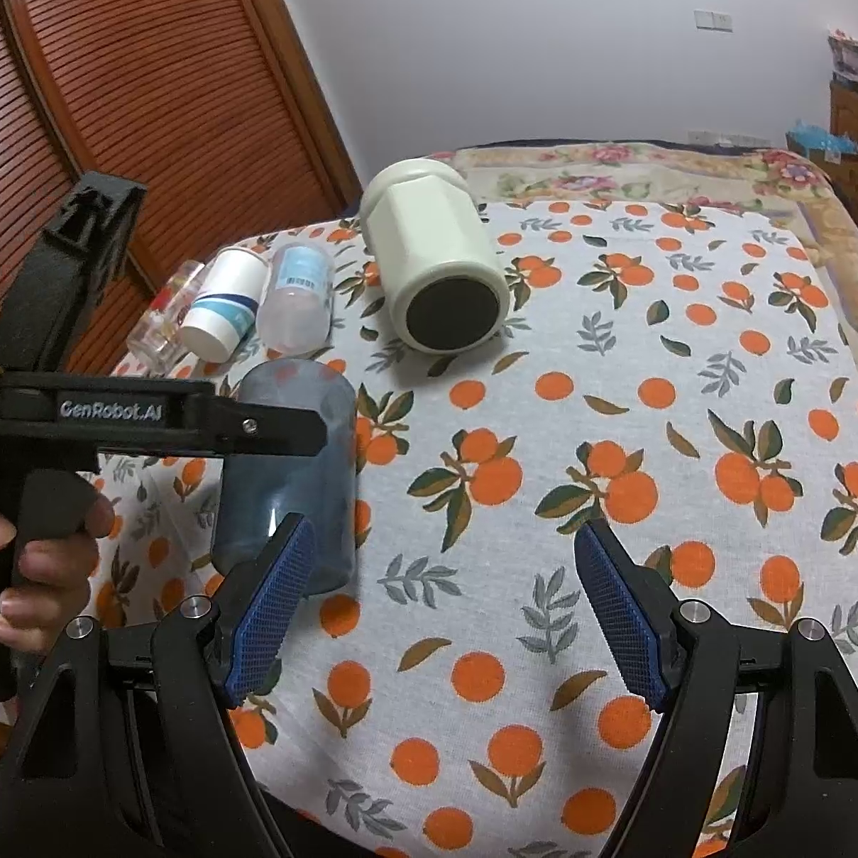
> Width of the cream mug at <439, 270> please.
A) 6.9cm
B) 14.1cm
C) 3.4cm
A
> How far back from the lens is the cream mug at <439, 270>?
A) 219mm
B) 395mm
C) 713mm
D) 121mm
A
